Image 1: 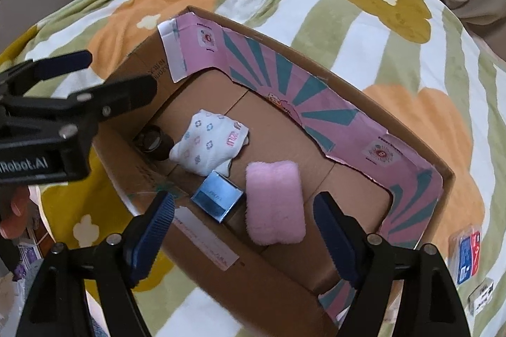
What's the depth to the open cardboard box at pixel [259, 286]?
The depth is 13.3 cm.
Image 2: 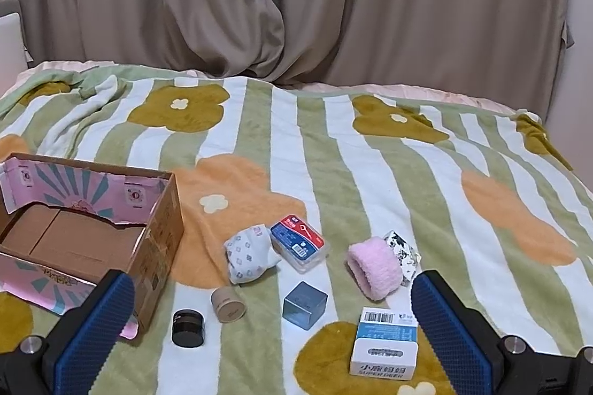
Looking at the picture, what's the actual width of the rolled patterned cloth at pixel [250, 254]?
I'd estimate 5.9 cm.
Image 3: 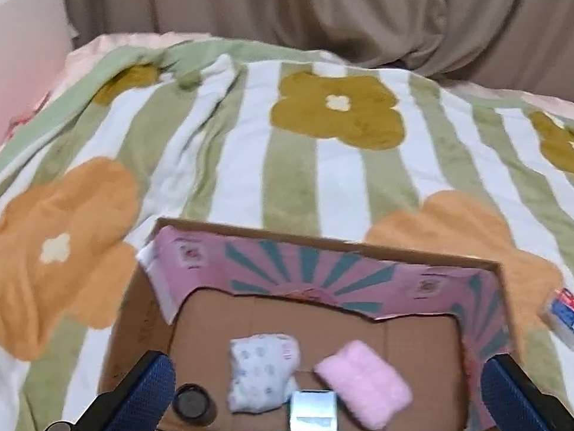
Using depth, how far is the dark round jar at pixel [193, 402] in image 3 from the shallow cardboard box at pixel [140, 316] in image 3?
Roughly 9.0 cm in a straight line.
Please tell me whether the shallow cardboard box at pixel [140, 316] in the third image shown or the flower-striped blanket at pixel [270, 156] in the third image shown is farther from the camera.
The flower-striped blanket is deeper.
